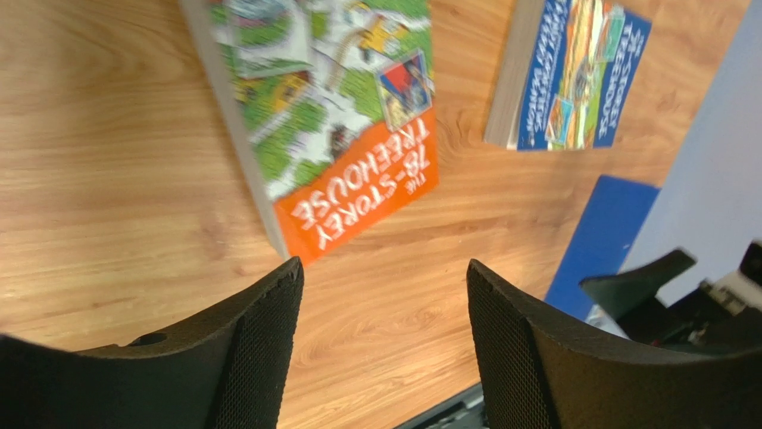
jaw tips to the orange-green book near (331, 116) forward along the gripper's pointing direction: 9.8 centimeters
jaw tips to the bright blue book near (572, 76) forward along the gripper's pointing direction: 24.1 centimeters
lateral correction for the orange-green book near (331, 116): left 3.0 centimeters
the bright blue book near (572, 76) side relative to gripper (left/right): right
